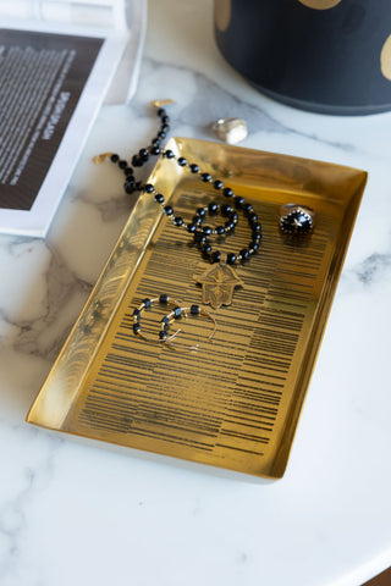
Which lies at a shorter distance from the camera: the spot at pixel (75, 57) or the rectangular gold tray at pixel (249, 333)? rectangular gold tray at pixel (249, 333)
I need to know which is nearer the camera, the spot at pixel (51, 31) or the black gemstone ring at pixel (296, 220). black gemstone ring at pixel (296, 220)
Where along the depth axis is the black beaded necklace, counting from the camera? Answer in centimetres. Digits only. 63.5
